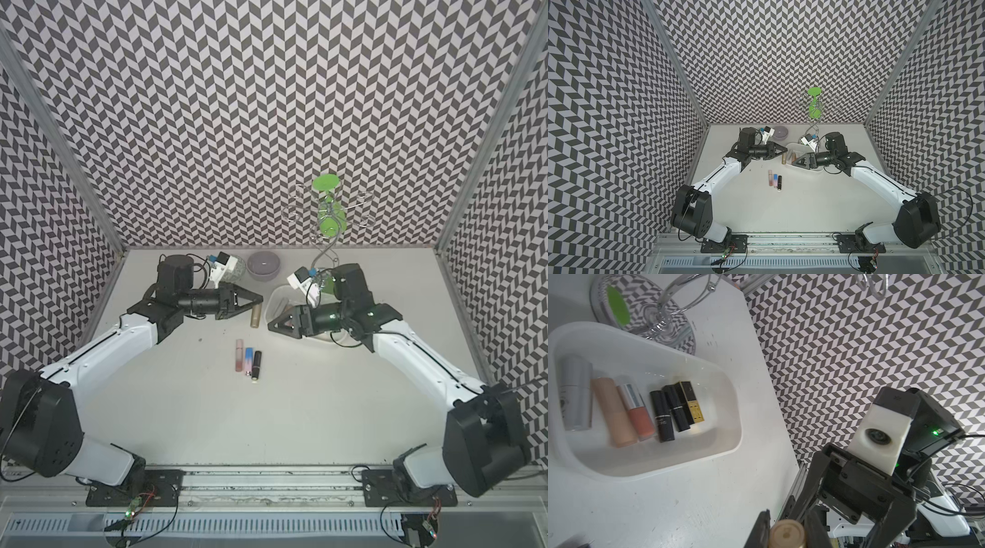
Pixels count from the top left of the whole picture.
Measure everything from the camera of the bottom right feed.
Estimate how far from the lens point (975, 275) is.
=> 438 mm
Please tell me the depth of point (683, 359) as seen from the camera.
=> 303 mm
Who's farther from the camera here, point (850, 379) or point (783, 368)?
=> point (783, 368)
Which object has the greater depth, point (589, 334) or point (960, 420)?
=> point (960, 420)
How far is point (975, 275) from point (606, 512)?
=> 935 mm
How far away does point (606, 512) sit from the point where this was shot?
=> 217 mm
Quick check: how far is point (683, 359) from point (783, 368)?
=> 497 mm
